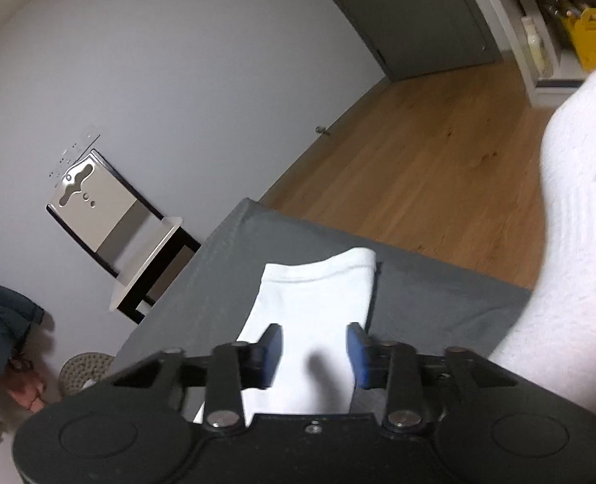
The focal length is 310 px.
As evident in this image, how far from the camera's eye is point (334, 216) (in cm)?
127.7

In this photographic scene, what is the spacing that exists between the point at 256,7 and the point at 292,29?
273 millimetres

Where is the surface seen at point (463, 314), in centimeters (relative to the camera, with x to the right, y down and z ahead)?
(7.9, 3.4, 13.0)

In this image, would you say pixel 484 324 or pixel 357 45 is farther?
pixel 357 45

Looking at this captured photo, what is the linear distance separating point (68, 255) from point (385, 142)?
1703 millimetres

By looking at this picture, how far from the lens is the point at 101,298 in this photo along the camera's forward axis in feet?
4.42

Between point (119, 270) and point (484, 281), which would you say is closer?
point (484, 281)

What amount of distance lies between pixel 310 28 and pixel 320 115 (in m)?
0.63

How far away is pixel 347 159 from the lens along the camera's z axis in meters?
1.59

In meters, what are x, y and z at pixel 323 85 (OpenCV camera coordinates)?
(0.152, -0.997, 1.780)

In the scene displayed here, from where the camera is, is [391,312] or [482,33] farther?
[482,33]

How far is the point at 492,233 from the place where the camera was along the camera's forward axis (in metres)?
0.73

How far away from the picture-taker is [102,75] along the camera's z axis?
115.5 cm

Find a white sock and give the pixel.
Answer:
(578, 218)

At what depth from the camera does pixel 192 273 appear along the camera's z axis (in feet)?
1.28

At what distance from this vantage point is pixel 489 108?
1.11 metres

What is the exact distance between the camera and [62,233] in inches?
47.33

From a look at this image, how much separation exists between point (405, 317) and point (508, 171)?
3.166 feet
